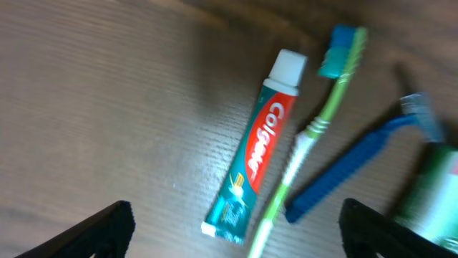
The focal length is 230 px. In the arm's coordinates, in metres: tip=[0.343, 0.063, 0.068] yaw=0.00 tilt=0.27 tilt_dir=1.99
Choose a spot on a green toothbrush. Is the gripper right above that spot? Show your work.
Green toothbrush: pixel (308, 132)
Where the gripper would land: (239, 160)
Error right in the picture ≈ 0.046 m
Error up in the picture ≈ 0.018 m
Picture right, in the arm's axes = (cos(yaw), sin(yaw)) = (cos(0.00), sin(0.00)) = (1.000, 0.000)
Picture up, in the arm's axes = (-sin(yaw), cos(yaw)) = (0.000, 1.000)
Move = error right × picture right + error up × picture up = 0.046 × (1.000, 0.000) + 0.018 × (0.000, 1.000) = (0.046, 0.018) m
Target = tip + move = (0.343, 0.063) + (0.046, 0.018) = (0.389, 0.081) m
Length of the move = √(0.046² + 0.018²) = 0.049 m
Lined up (within 0.02 m)? 0.049 ≥ 0.02, so no
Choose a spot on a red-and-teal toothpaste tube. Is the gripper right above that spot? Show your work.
Red-and-teal toothpaste tube: pixel (255, 146)
Where the gripper would land: (239, 160)
Error right in the picture ≈ 0.010 m
Error up in the picture ≈ 0.011 m
Picture right, in the arm's axes = (cos(yaw), sin(yaw)) = (cos(0.00), sin(0.00)) = (1.000, 0.000)
Picture up, in the arm's axes = (-sin(yaw), cos(yaw)) = (0.000, 1.000)
Move = error right × picture right + error up × picture up = 0.010 × (1.000, 0.000) + 0.011 × (0.000, 1.000) = (0.010, 0.011) m
Target = tip + move = (0.343, 0.063) + (0.010, 0.011) = (0.353, 0.074) m
Length of the move = √(0.010² + 0.011²) = 0.015 m
Lined up (within 0.02 m)? 0.015 < 0.02, so yes
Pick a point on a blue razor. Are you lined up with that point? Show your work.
Blue razor: pixel (351, 168)
Where the gripper would land: (239, 160)
Error right in the picture ≈ 0.076 m
Error up in the picture ≈ -0.006 m
Picture right, in the arm's axes = (cos(yaw), sin(yaw)) = (cos(0.00), sin(0.00)) = (1.000, 0.000)
Picture up, in the arm's axes = (-sin(yaw), cos(yaw)) = (0.000, 1.000)
Move = error right × picture right + error up × picture up = 0.076 × (1.000, 0.000) + (-0.006) × (0.000, 1.000) = (0.076, -0.006) m
Target = tip + move = (0.343, 0.063) + (0.076, -0.006) = (0.419, 0.057) m
Length of the move = √(0.076² + (-0.006)²) = 0.076 m
Lined up (within 0.02 m)? 0.076 ≥ 0.02, so no
